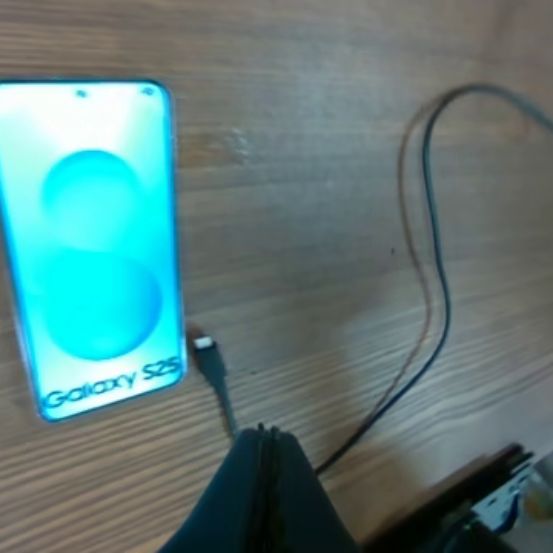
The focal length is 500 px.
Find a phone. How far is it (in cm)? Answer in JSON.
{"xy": [79, 132], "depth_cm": 18.8}
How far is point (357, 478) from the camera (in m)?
0.392
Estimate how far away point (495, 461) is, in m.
0.538
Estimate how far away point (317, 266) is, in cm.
29.0
